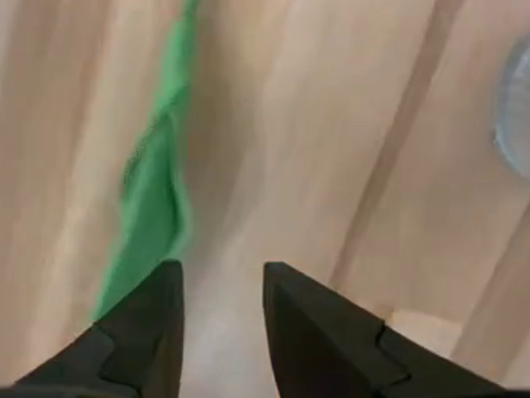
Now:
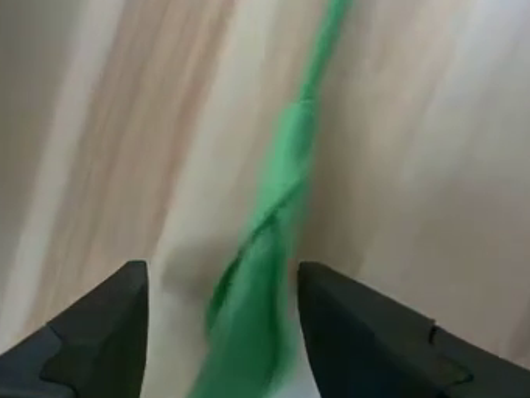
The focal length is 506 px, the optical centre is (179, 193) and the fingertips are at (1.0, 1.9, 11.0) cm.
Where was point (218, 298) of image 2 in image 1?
[129, 180]
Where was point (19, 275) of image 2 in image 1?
out of view
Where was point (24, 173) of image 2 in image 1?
out of view
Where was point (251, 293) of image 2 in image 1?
[153, 174]
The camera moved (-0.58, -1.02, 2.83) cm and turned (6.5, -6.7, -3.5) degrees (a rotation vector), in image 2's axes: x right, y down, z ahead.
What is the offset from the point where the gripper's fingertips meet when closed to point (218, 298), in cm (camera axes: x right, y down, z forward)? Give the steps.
In image 1: (129, 180)
Lens distortion: small
With the camera's turn undone = (129, 180) rotated by (-6.5, 6.7, 3.5) degrees = (187, 236)
Disparity in y = 236 - 298 = -62 px
Pixels from centre = 236 - 193 = 43 px
Depth = (focal length * move down - pixels from centre * move ahead) / disparity = (506 * (-1.02) - 43 * 2.83) / (-62) = (-516.12 - 121.69) / (-62) = -637.81 / (-62) = 10.3 cm
Right of the camera = (x - centre x) * depth / focal length = (218 - 179) * 10.3 / 506 = 0.8 cm
Down from the camera = (y - centre y) * depth / focal length = (298 - 193) * 10.3 / 506 = 2.1 cm
Offset = (right, down, depth) - fingertips = (0.8, 2.1, 10.3) - (1.0, 1.9, 11.0) = (-0.2, 0.2, -0.7) cm
Between the fingers? yes
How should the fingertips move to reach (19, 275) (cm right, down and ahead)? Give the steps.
In image 1: out of view, so can't triangulate
Depth by eye: about 11.7 cm
Right of the camera = (x - centre x) * depth / focal length = (19 - 179) * 11.7 / 506 = -3.7 cm
Down from the camera = (y - centre y) * depth / focal length = (275 - 193) * 11.7 / 506 = 1.9 cm
Offset = (right, down, depth) - fingertips = (-3.7, 1.9, 11.7) - (1.0, 1.9, 11.0) = (-4.7, 0.0, 0.7) cm
Between the fingers? maybe
